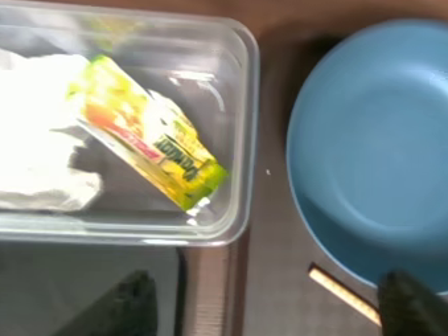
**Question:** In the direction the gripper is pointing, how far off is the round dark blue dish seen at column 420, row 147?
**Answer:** 25.3cm

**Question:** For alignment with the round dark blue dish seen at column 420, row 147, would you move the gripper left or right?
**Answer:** Right

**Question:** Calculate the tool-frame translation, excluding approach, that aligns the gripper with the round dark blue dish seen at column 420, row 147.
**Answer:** 13.4cm right, 9.4cm down

